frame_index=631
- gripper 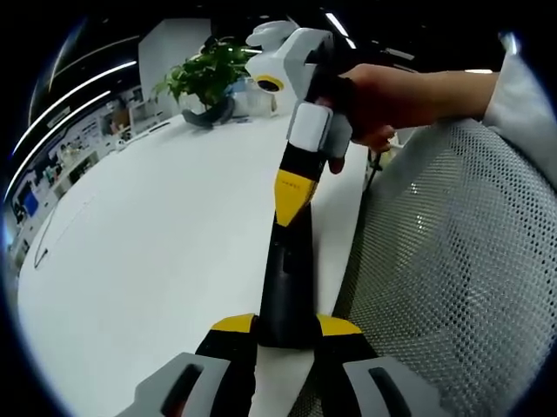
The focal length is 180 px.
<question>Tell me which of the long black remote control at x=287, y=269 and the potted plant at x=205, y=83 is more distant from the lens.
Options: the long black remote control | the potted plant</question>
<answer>the potted plant</answer>
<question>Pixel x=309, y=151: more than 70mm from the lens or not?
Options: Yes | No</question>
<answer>Yes</answer>
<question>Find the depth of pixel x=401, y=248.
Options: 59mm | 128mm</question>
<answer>128mm</answer>
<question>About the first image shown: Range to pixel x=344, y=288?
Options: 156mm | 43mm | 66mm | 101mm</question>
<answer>156mm</answer>
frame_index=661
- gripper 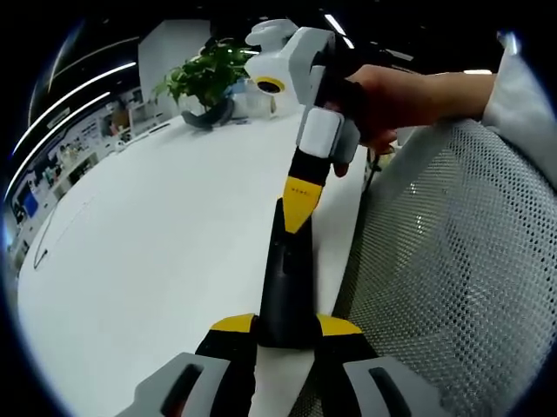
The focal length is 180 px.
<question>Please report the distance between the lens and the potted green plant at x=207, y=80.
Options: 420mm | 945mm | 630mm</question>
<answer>420mm</answer>
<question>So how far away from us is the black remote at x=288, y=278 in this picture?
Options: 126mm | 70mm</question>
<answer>126mm</answer>
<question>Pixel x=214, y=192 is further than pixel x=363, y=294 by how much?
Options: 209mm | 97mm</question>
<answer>97mm</answer>
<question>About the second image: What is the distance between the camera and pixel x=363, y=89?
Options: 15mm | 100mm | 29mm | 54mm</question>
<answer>100mm</answer>
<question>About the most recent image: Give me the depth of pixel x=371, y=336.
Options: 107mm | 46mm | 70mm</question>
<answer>107mm</answer>
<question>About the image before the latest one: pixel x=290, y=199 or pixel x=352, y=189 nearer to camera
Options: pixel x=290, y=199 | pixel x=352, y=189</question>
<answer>pixel x=290, y=199</answer>
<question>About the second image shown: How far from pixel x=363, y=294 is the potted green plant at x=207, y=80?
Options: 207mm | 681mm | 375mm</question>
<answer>681mm</answer>
